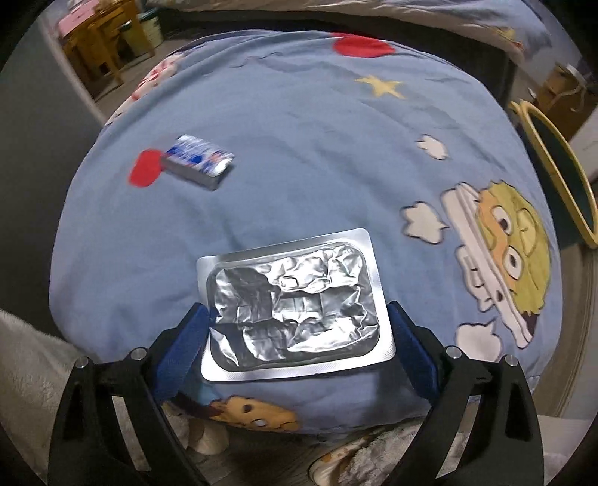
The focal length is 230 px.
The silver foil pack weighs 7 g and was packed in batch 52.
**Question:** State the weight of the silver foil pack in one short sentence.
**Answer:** The silver foil pack weighs 7 g.

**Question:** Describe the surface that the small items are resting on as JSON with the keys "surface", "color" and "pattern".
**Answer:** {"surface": "fabric", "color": "blue", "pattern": "cartoon print"}

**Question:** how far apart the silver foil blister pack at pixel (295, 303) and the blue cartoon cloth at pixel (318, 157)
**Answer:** 3.9 inches.

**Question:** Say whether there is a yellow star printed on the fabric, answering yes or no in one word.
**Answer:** Yes

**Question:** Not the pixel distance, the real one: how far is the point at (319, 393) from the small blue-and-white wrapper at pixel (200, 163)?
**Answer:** 6.2 inches.

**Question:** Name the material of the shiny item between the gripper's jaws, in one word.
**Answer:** Foil

